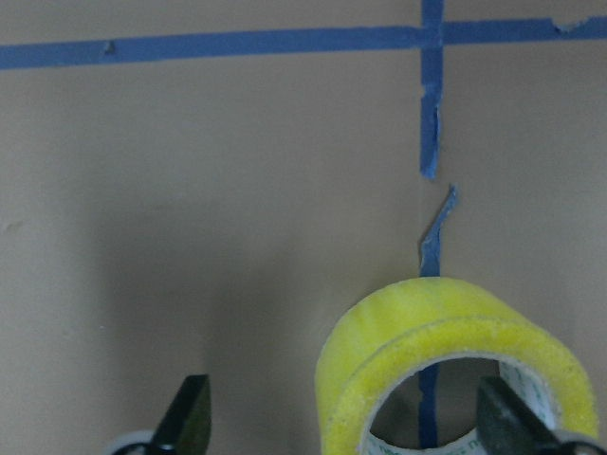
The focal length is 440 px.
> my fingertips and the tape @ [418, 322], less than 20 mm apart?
Nope.
